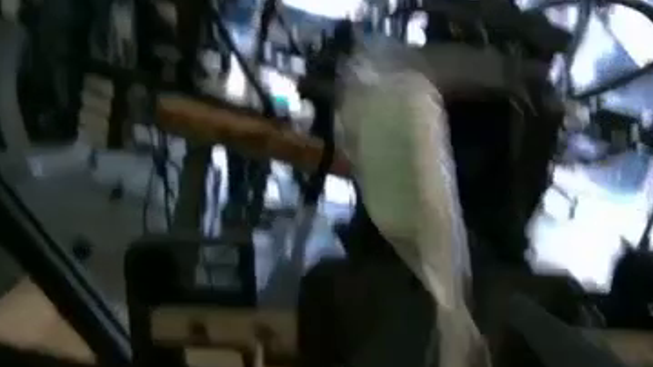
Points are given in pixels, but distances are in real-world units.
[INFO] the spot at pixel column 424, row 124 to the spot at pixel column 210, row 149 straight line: 136.5 cm
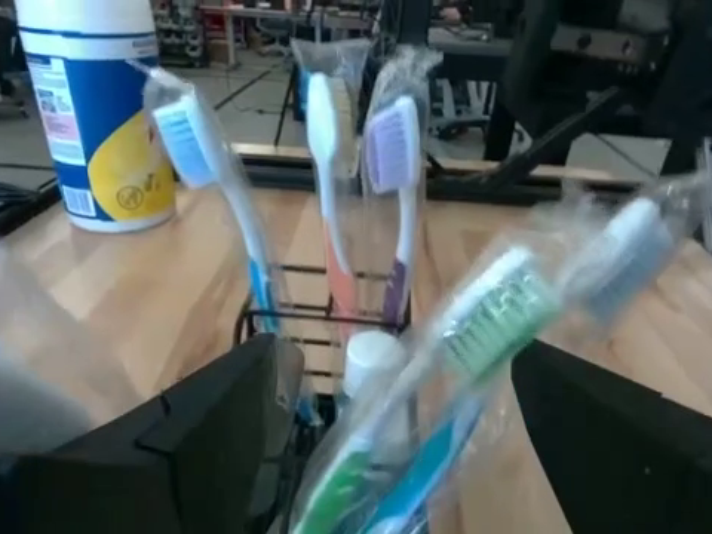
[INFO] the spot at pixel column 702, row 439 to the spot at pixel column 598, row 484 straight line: 2.0 cm
